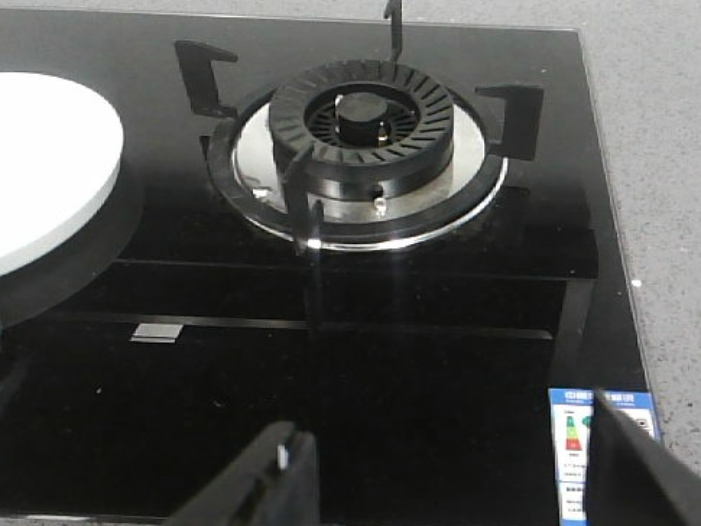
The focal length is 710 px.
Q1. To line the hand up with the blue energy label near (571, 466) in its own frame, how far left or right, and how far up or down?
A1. 2.1 inches right / 4.2 inches down.

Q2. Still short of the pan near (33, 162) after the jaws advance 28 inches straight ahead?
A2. No.

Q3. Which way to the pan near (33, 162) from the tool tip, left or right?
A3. Left.

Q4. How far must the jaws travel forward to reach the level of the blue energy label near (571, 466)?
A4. Roughly 6.0 inches.

